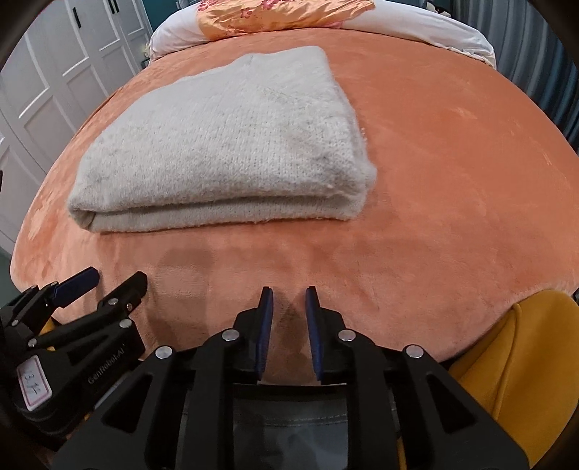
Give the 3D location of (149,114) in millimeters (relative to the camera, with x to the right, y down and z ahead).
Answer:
(-113, -97, 132)

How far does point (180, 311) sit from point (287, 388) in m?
0.082

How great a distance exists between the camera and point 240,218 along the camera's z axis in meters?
0.143

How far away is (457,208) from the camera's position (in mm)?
143

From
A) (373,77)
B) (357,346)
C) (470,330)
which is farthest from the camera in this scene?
(373,77)

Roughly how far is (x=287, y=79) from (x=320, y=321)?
0.564 ft

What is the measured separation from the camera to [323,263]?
0.135m

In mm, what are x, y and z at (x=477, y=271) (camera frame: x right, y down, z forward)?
(134, 26, 117)

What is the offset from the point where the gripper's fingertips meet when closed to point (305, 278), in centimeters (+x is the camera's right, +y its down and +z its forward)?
(0.8, -1.1, 0.2)

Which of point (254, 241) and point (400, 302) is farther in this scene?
point (254, 241)

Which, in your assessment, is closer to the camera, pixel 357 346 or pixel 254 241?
pixel 357 346

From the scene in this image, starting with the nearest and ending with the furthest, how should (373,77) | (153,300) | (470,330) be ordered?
1. (470,330)
2. (153,300)
3. (373,77)

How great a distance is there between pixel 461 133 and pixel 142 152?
0.326 metres

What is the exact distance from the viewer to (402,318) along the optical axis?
0.113 m

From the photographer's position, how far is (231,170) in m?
0.113

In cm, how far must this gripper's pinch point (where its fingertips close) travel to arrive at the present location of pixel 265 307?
3.3

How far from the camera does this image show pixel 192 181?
116 mm

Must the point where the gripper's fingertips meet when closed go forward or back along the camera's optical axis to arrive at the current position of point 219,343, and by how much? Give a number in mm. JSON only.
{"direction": "back", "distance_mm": 58}

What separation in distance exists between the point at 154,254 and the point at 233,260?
68mm

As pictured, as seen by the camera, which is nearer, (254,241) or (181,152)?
(181,152)

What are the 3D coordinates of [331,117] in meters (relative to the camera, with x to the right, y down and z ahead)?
(0.024, -0.068, 0.114)

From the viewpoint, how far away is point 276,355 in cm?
11.3

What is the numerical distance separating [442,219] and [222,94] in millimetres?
193

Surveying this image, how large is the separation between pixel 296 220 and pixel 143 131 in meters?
0.134

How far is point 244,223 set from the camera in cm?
15.3

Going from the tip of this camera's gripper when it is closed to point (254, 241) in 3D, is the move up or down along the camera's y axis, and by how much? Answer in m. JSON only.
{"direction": "up", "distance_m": 0.033}

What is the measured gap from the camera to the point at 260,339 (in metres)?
0.079
